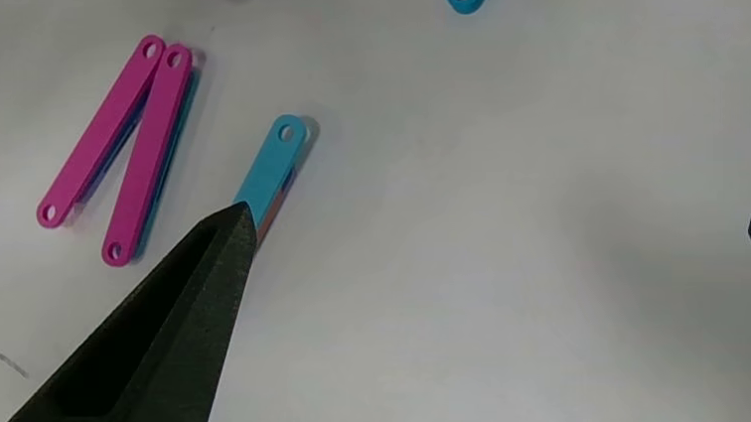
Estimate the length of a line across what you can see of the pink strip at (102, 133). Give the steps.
True size ≈ 13.0 cm
Opposite edges: (45, 226), (161, 39)
Size in pixels = √((161 - 45)² + (226 - 39)²) = 220 px
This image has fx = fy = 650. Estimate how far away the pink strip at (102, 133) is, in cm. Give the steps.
Distance = focal length × true size / size in pixels = 650 × 13.0 / 220 = 38.4 cm
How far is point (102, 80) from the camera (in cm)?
39.3
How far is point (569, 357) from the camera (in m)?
0.283
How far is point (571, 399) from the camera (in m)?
0.279
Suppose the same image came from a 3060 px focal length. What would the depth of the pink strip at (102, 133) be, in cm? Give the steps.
Distance = focal length × true size / size in pixels = 3060 × 13.0 / 220 = 180.8 cm
